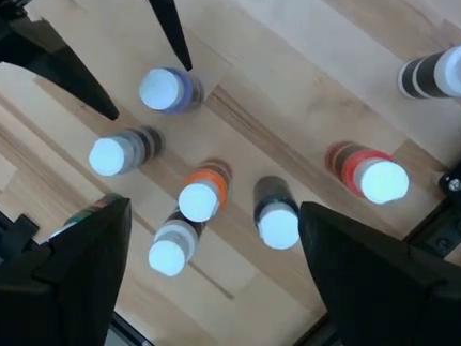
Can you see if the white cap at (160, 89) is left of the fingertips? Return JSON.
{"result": true}
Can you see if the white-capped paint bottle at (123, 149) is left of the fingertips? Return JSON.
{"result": true}
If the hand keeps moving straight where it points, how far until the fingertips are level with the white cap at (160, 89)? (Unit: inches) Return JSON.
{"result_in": 5.3}
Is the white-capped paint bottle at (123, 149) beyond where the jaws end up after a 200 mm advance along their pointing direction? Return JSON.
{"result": false}
